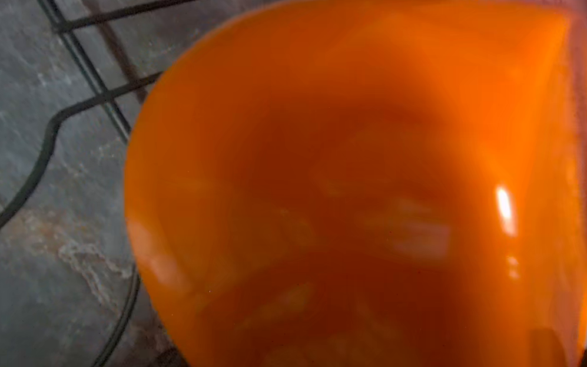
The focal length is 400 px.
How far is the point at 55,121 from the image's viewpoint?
0.425ft

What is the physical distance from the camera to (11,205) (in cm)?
12.2

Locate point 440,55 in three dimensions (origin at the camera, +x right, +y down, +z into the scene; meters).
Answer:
(0.022, -0.018, 0.056)

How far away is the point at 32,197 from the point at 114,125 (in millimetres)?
28

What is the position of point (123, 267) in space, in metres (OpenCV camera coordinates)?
(-0.049, 0.023, 0.135)

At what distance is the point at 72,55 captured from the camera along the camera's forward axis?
0.439ft

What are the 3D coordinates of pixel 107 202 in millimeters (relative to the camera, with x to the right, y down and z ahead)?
(-53, 5, 135)

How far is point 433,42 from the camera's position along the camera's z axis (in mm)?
57

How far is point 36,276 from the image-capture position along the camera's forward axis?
0.12 metres

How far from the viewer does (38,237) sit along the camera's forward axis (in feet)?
0.41

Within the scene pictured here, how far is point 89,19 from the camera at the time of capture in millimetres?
136

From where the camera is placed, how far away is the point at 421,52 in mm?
57

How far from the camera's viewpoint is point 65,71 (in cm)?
13.2
